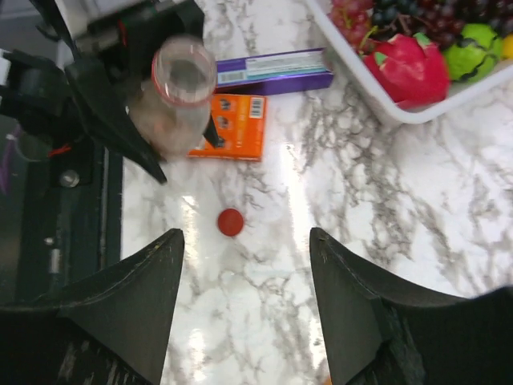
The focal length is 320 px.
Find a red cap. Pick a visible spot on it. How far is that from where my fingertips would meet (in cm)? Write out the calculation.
Where the fingertips would meet: pixel (245, 235), depth ≈ 14.9 cm
Red cap: pixel (230, 220), depth ≈ 46.0 cm
Forward = object depth - fingertip depth = 46.0 - 14.9 = 31.1 cm
Right of the fingertips ≈ -3.5 cm
Down from the fingertips ≈ 1.9 cm
Total distance = √(forward² + right² + down²) = √(31.1² + (-3.5)² + 1.9²) = 31.4 cm
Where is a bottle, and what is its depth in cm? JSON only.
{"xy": [170, 108], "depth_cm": 20.2}
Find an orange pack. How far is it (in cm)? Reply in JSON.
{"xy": [237, 114], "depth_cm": 48.5}
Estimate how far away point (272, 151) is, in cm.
49.2
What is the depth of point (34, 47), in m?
0.575
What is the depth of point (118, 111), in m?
0.229
